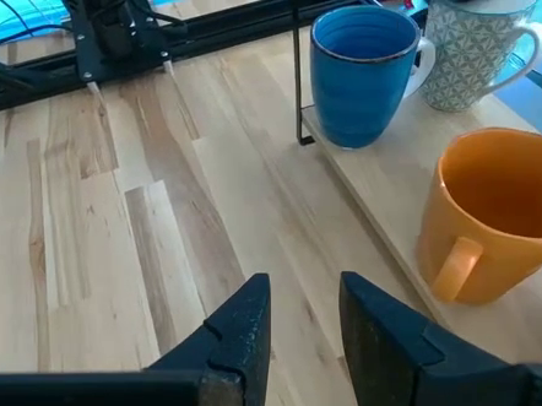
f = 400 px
If the handle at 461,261 tows the glossy blue mug at 368,41 behind it, which way is the pair heading in the image, left or right? Return JSON. Answer: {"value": "right"}
To get the glossy blue mug at 368,41 sharp after focusing on the handle, would the focus have to move farther out? Return JSON. Answer: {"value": "yes"}
If the gripper swept sideways toward the orange mug at 515,194, which of its sides, left or right, would the gripper reach last, as seen from the camera? Return JSON. Answer: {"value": "right"}
A time-of-flight sensor at the camera times light round trips. Which gives the shorter round trip: the glossy blue mug at 368,41 or the handle? Return JSON. Answer: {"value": "the handle"}
A sideways reach starts at the glossy blue mug at 368,41 and ends at the mid-table mug at 475,30. Which image direction is that, right or left? Return JSON. Answer: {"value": "right"}
In pixel coordinates with the origin at the top-left and y increasing downward, which has the larger y value: the handle or the orange mug at 515,194? Return JSON. Answer: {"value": "the handle"}
